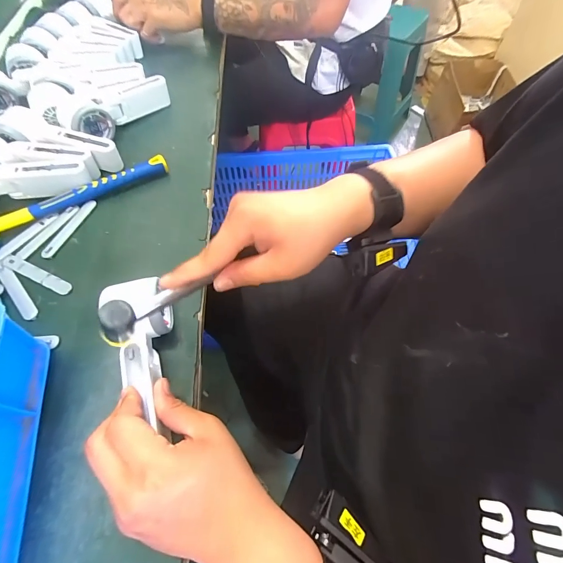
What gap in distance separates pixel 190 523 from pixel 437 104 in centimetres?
189.4

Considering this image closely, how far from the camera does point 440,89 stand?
1.577 metres

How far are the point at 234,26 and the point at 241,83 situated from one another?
0.191 m

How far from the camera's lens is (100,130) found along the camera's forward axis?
0.475 meters

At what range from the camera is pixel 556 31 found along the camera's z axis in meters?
1.369

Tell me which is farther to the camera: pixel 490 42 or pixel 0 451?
pixel 490 42

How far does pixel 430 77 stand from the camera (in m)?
1.776

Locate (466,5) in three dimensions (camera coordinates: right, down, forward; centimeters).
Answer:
(96.1, -143.3, 169.6)

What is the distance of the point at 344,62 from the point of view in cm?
82.6

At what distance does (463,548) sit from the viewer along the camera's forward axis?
0.183 meters

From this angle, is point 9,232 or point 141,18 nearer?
point 9,232

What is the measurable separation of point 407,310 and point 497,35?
6.693 ft

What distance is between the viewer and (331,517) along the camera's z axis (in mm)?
261

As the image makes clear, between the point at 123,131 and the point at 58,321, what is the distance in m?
0.320

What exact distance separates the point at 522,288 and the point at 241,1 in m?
0.667

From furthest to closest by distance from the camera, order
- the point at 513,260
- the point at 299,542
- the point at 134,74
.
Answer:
1. the point at 134,74
2. the point at 299,542
3. the point at 513,260

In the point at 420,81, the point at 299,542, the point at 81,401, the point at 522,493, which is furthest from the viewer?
the point at 420,81

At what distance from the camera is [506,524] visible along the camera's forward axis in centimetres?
16.7

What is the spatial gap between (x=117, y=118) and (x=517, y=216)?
1.750ft

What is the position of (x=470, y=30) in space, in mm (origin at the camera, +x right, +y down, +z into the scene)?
(922, -1224, 1594)

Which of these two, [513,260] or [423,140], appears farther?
[423,140]

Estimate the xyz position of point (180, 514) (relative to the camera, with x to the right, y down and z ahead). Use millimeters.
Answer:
(-65, 151, 213)

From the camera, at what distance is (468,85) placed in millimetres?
1589
